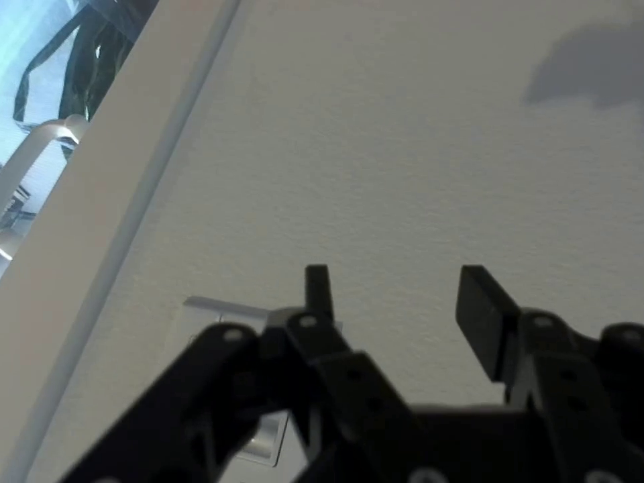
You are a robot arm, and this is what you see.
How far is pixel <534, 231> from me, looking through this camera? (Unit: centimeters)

35.5 cm.

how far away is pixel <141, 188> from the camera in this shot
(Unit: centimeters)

39.7 cm.

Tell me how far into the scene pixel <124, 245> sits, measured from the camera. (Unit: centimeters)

38.0 cm.

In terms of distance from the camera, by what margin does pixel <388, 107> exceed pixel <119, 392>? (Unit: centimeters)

10.7 cm.

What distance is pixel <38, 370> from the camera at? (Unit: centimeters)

32.1 cm.

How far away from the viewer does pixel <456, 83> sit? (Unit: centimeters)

43.6 cm.

